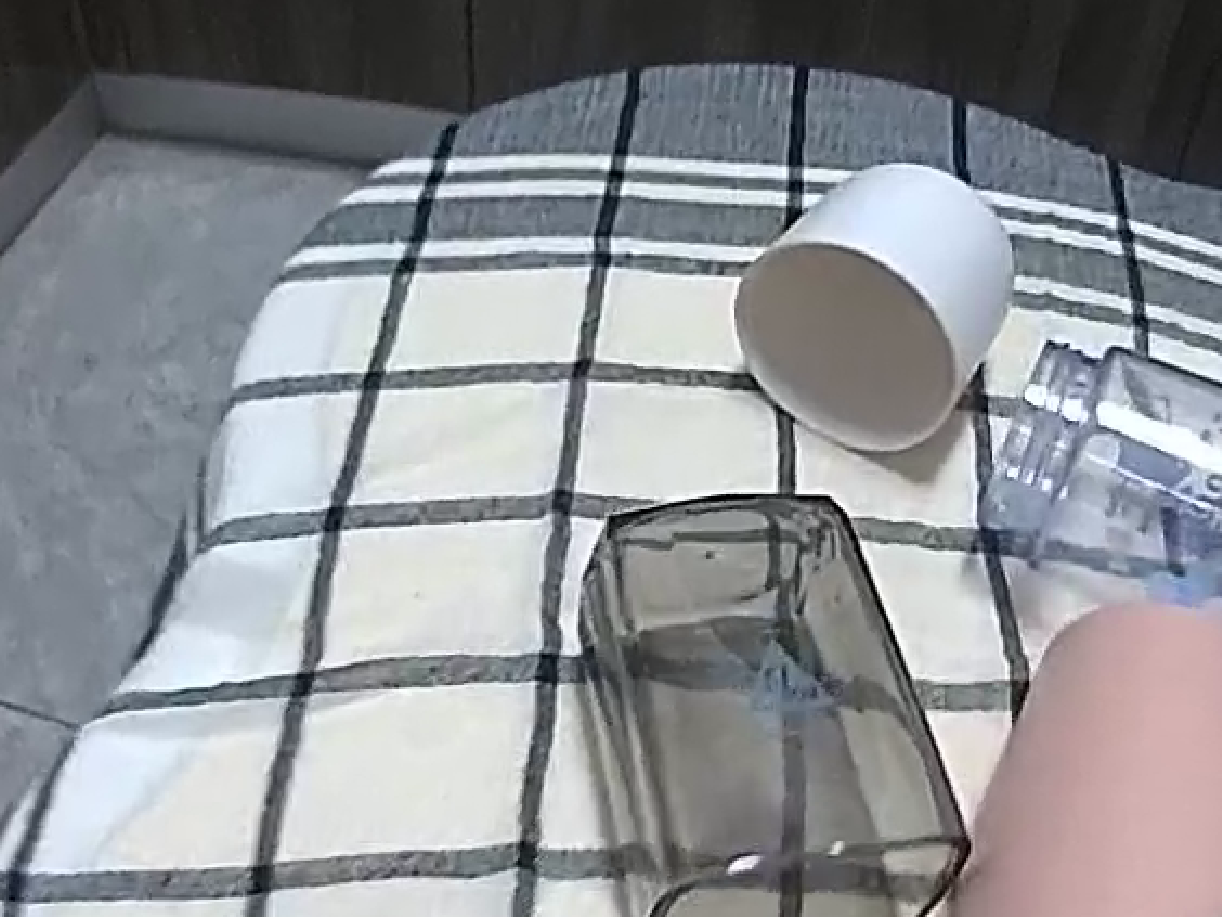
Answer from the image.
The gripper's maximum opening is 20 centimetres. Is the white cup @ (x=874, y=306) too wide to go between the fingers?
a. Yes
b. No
b.
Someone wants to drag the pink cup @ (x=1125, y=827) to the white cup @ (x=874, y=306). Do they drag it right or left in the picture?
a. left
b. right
a.
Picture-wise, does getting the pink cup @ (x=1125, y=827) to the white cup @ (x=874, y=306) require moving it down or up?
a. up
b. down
a.
